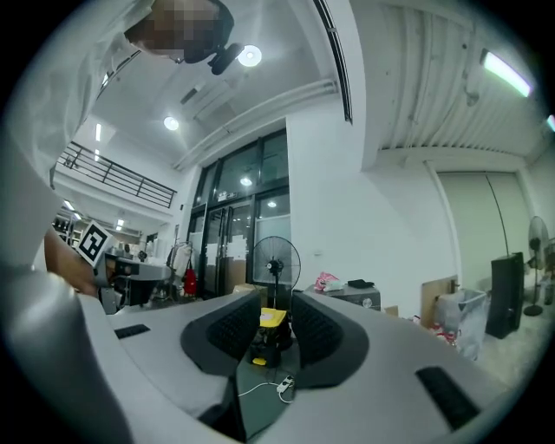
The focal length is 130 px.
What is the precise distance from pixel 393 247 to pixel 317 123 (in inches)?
106.71

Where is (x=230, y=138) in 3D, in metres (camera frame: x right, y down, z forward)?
(-1.492, -2.810, 3.575)

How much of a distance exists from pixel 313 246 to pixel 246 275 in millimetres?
1458

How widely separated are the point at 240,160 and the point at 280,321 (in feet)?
12.93

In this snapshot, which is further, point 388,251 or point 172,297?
point 172,297

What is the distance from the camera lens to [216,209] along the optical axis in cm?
338.5

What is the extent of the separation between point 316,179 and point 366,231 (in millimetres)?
1088

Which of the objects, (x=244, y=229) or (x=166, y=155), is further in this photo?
(x=166, y=155)

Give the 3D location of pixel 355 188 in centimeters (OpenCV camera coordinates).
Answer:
(114.6, -56.1, 171.5)

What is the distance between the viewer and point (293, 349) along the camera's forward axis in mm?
951

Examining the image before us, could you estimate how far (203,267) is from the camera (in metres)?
3.16

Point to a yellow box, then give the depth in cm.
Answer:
[271,318], 115.6 cm

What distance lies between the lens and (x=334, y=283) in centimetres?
100.2

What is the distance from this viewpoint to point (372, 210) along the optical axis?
1555mm

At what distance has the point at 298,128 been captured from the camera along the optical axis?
248.1 centimetres

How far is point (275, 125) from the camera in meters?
3.08

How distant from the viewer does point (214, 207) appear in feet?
11.15

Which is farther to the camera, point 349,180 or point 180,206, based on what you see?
point 180,206
